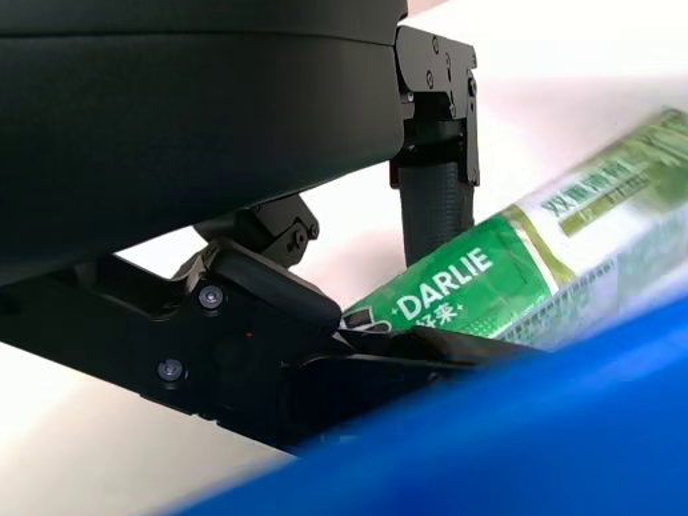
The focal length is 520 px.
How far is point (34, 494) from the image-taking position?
0.174 m

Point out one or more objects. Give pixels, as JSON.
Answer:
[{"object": "box", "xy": [563, 227]}]

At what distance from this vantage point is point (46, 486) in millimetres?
175

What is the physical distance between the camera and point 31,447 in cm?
18.9

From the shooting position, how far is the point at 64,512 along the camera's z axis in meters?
0.165
